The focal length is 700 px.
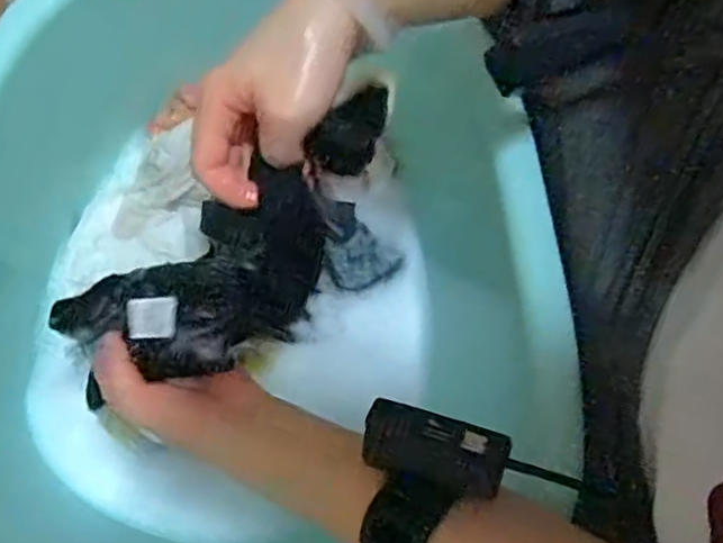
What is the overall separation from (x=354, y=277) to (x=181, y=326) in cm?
28.8

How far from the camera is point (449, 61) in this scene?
1.998 ft

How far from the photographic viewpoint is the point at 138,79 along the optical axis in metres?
0.614

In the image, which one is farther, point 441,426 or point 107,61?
point 107,61

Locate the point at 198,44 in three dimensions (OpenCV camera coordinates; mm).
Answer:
(-141, -194, 607)

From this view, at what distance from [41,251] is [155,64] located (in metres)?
0.203

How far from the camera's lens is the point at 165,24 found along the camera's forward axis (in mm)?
585

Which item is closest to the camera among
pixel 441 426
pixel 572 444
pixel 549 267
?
pixel 441 426

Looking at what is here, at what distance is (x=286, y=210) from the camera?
467mm

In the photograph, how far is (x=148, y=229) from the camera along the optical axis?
654mm

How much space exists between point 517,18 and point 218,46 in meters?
0.308

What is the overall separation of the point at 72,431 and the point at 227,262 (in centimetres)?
25.8

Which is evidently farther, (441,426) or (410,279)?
(410,279)

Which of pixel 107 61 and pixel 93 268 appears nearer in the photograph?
pixel 107 61

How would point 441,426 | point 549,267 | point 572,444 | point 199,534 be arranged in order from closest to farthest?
point 441,426 → point 572,444 → point 549,267 → point 199,534

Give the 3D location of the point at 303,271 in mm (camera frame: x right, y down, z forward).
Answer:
(-40, 0, 476)

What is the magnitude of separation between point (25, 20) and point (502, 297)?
1.485ft

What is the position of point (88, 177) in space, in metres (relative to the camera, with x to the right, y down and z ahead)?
(-0.256, -0.088, 0.641)

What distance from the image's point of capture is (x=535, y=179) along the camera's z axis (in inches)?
20.18

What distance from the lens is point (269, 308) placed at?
0.466m

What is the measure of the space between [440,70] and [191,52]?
21.2 centimetres

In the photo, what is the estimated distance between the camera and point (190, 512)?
0.594 metres

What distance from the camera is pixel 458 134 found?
63.9 centimetres
